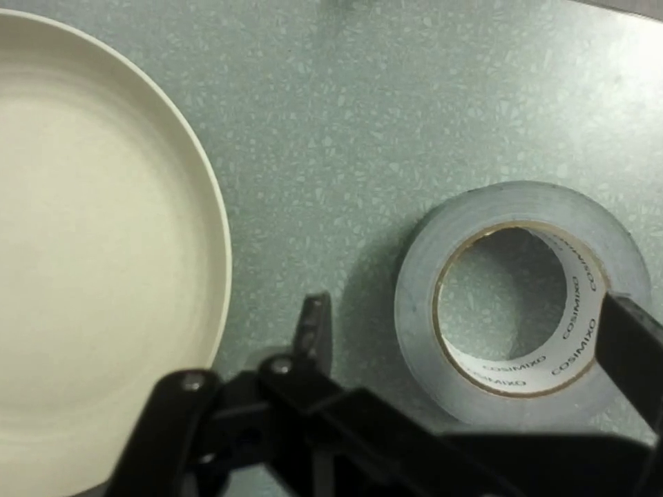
1. camera to point (485, 288) distance pls
27.5 cm.
2. distance camera point (581, 110)
26.6 cm.
3. Say the depth of point (515, 283).
27.3 cm.
4. Distance between point (515, 283) and point (581, 110) please
10.0 cm.
5. Point (431, 159) — depth?
27.7 cm.
6. the depth at point (512, 324)?
27.4 cm.
